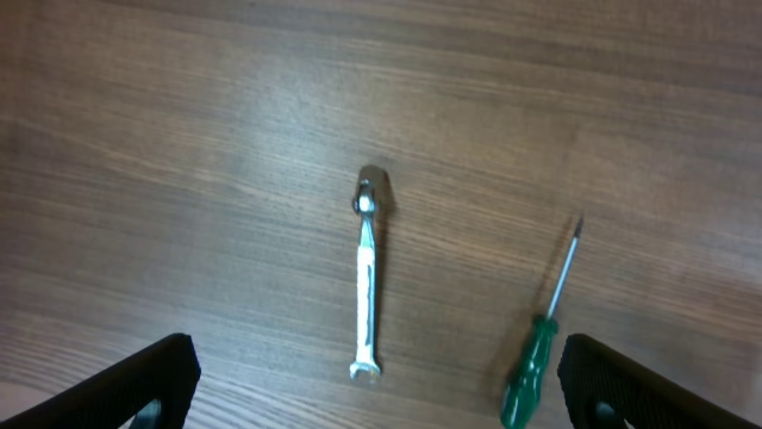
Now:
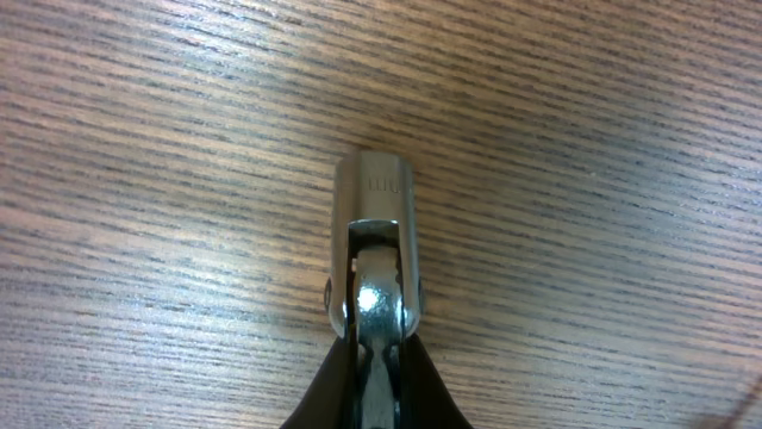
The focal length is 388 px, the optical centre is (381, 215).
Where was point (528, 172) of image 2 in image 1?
[426, 178]
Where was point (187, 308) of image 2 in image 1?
[299, 227]
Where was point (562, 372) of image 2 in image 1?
[451, 267]
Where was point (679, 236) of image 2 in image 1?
[491, 205]
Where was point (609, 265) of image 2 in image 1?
[463, 216]
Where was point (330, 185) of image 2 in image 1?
[355, 181]
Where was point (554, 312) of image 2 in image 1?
[443, 237]
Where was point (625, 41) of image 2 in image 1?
[456, 133]
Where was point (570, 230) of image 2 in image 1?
[446, 201]
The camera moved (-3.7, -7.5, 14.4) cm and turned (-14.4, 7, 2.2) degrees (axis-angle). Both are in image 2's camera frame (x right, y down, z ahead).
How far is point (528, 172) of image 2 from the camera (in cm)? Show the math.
Same point in image 1: (426, 178)
Lens distortion: small
Corrected for the turn = (426, 178) rotated by (14.4, -7, -2.2) degrees = (376, 75)
Disparity in x = 376 - 528 = -152 px
Pixels from centre = 376 - 381 = -5 px
Depth = (focal length × move right - pixels from centre × move ahead) / disparity = (388 × (-3.7) - (-5) × 14.4) / (-152) = (-1435.6 - (-72)) / (-152) = -1363.6 / (-152) = 9.0 cm
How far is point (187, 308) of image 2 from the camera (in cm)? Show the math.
Same point in image 1: (299, 227)
Lens distortion: small
Corrected for the turn = (299, 227) rotated by (14.4, -7, -2.2) degrees = (244, 131)
Disparity in y = 131 - 308 = -177 px
Pixels from centre = 131 - 215 = -84 px
Depth = (focal length × move down - pixels from centre × move ahead) / disparity = (388 × (-7.5) - (-84) × 14.4) / (-177) = (-2910 - (-1209.6)) / (-177) = -1700.4 / (-177) = 9.6 cm
